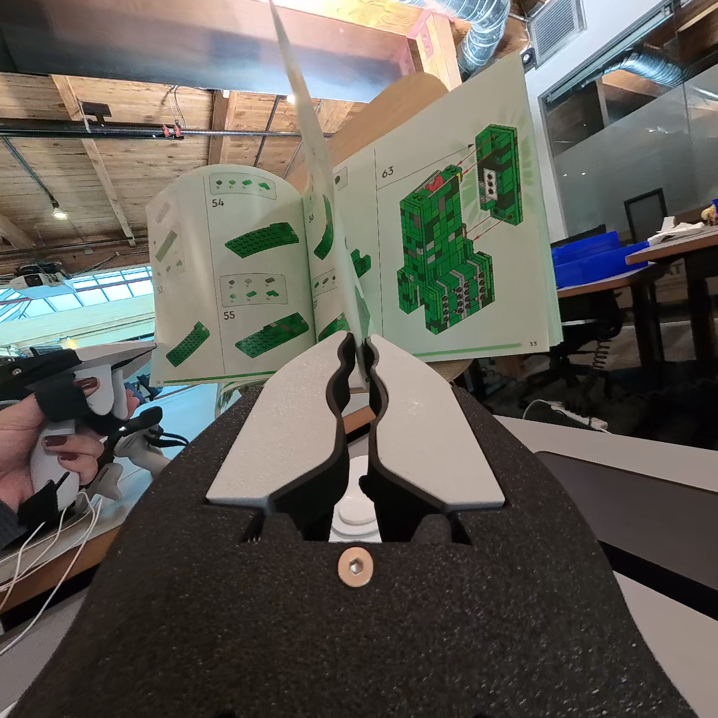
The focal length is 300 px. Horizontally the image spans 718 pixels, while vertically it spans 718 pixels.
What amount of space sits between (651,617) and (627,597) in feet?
0.043

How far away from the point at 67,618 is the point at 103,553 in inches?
2.49

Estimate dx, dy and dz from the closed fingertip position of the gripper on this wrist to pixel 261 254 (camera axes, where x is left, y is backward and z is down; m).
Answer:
(0.088, -0.127, -0.084)

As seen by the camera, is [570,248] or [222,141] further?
[222,141]

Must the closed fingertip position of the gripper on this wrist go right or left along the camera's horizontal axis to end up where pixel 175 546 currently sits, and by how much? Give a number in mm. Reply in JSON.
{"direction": "left", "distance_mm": 34}

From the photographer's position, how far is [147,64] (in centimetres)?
153.1

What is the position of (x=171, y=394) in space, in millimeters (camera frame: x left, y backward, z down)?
(1469, -2365, 277)

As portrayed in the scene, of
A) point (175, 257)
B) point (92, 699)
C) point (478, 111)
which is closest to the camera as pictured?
point (92, 699)

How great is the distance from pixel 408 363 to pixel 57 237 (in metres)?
6.701

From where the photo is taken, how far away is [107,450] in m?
0.435

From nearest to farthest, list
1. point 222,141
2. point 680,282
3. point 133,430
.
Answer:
point 133,430 → point 680,282 → point 222,141

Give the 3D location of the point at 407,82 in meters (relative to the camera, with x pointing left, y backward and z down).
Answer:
(-0.037, -0.226, -0.207)

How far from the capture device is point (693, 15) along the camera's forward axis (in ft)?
7.328

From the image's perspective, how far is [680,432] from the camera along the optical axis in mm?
1251

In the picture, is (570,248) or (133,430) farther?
(570,248)

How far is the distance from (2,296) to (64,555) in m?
6.270

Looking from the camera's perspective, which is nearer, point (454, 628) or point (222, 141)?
point (454, 628)

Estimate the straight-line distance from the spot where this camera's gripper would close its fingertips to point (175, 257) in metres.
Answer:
0.231

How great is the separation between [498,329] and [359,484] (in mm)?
269

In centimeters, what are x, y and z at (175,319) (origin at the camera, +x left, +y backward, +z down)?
(17.0, -27.9, -3.7)

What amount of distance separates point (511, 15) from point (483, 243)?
4.013 meters

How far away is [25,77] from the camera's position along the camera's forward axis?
2350mm

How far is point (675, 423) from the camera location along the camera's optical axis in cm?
130.1

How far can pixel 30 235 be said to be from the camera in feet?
14.151

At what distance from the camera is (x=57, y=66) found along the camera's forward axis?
54.09 inches

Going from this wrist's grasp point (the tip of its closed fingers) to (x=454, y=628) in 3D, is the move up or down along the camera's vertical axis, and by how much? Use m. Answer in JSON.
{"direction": "down", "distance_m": 0.048}

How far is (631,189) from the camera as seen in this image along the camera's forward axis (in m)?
2.698
